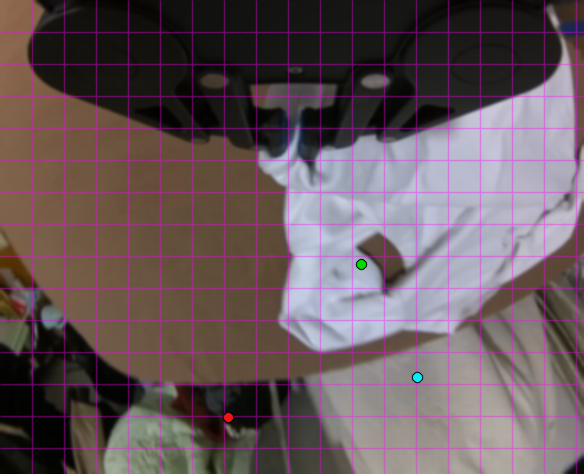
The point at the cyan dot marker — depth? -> Roughly 22.0 inches
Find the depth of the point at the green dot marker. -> Roughly 11.0 inches
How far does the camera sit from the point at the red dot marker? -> Roughly 23.3 inches
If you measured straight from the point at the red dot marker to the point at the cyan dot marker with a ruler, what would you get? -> Roughly 20.2 inches
